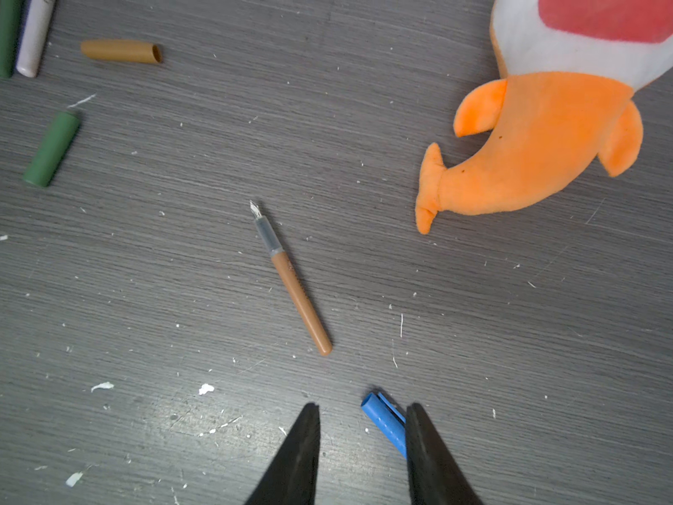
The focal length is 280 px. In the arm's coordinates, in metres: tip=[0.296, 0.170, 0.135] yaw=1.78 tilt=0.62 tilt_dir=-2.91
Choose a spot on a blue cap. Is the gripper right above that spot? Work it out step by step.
Blue cap: pixel (385, 422)
Spot straight below the gripper: (363, 352)
Error right in the picture: about 0.016 m
Error up in the picture: about -0.044 m
Picture right, in the arm's axes = (cos(yaw), sin(yaw)) = (cos(1.78), sin(1.78)) = (-0.208, 0.978)
Picture up, in the arm's axes = (-sin(yaw), cos(yaw)) = (-0.978, -0.208)
Move = error right * picture right + error up * picture up = 0.016 * (-0.208, 0.978) + (-0.044) * (-0.978, -0.208) = (0.040, 0.025) m
Goal = tip + move = (0.296, 0.170) + (0.040, 0.025) = (0.336, 0.195) m
Distance to move = sqrt(0.040^2 + 0.025^2) = 0.047 m
Lined up (within 0.02 m)? 0.047 >= 0.02, so no
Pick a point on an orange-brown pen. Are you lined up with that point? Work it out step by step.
Orange-brown pen: pixel (300, 297)
Spot straight below the gripper: (363, 352)
Error right in the picture: about -0.047 m
Error up in the picture: about 0.040 m
Picture right, in the arm's axes = (cos(yaw), sin(yaw)) = (cos(1.78), sin(1.78)) = (-0.208, 0.978)
Picture up, in the arm's axes = (-sin(yaw), cos(yaw)) = (-0.978, -0.208)
Move = error right * picture right + error up * picture up = -0.047 * (-0.208, 0.978) + 0.040 * (-0.978, -0.208) = (-0.029, -0.054) m
Goal = tip + move = (0.296, 0.170) + (-0.029, -0.054) = (0.267, 0.116) m
Distance to move = sqrt((-0.029)^2 + (-0.054)^2) = 0.061 m
Lined up (within 0.02 m)? 0.061 >= 0.02, so no
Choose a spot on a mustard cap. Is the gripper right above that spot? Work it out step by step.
Mustard cap: pixel (120, 52)
Spot straight below the gripper: (363, 352)
Error right in the picture: about -0.195 m
Error up in the picture: about 0.224 m
Picture right, in the arm's axes = (cos(yaw), sin(yaw)) = (cos(1.78), sin(1.78)) = (-0.208, 0.978)
Picture up, in the arm's axes = (-sin(yaw), cos(yaw)) = (-0.978, -0.208)
Move = error right * picture right + error up * picture up = -0.195 * (-0.208, 0.978) + 0.224 * (-0.978, -0.208) = (-0.179, -0.237) m
Goal = tip + move = (0.296, 0.170) + (-0.179, -0.237) = (0.117, -0.067) m
Distance to move = sqrt((-0.179)^2 + (-0.237)^2) = 0.297 m
Lined up (within 0.02 m)? 0.297 >= 0.02, so no
